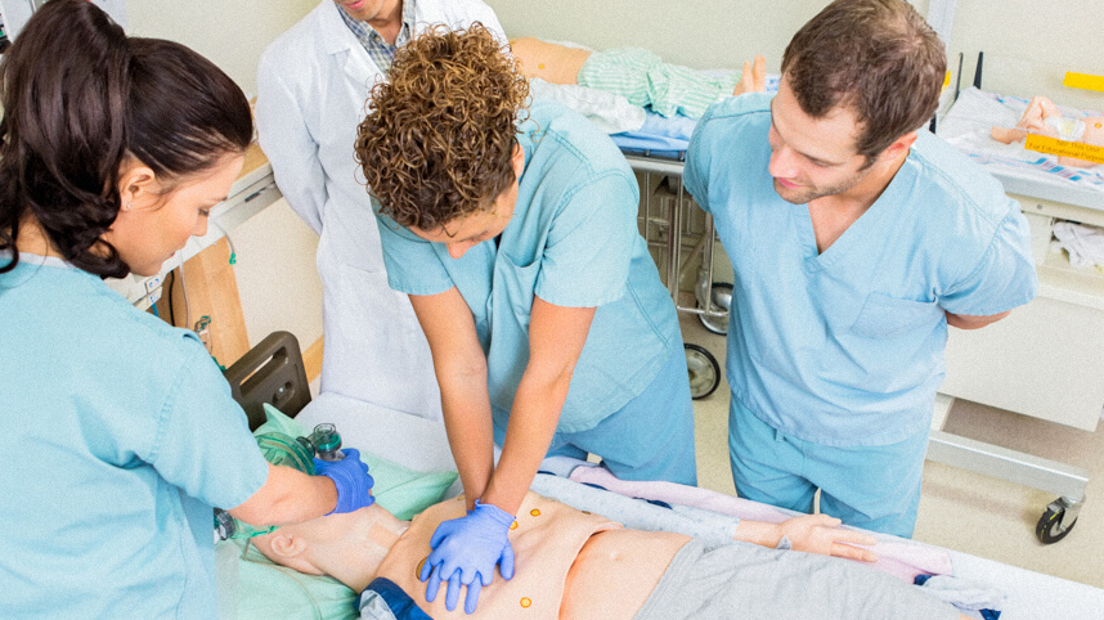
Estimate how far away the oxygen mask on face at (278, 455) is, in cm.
160.8
